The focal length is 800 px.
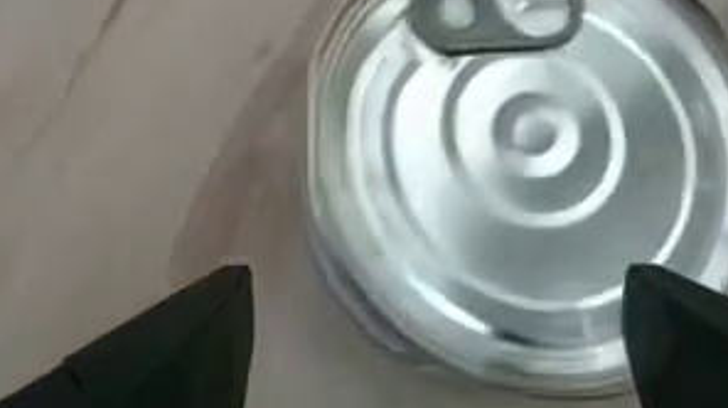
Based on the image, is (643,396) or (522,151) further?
(522,151)

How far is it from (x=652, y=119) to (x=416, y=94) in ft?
0.14

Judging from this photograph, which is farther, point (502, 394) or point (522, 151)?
point (502, 394)

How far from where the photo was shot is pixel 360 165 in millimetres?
130

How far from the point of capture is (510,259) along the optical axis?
13.2cm

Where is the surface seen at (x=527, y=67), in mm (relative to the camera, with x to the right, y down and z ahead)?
(29, -24, 140)

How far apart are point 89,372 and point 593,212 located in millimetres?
91

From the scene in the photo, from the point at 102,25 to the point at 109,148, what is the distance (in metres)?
0.03

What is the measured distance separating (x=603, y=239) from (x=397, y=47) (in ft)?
0.16

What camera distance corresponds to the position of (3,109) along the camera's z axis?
0.533 ft

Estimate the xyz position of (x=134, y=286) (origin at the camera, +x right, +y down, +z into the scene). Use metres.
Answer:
(-0.045, 0.016, 0.159)

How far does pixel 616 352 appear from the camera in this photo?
131 mm

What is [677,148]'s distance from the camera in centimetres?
14.1

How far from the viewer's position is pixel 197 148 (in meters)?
0.17

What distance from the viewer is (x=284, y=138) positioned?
17.2 cm

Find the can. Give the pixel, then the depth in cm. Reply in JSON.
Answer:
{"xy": [534, 148], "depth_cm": 13.7}

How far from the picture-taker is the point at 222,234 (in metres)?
0.17

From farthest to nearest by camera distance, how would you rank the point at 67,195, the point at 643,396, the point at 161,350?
the point at 67,195 > the point at 643,396 > the point at 161,350
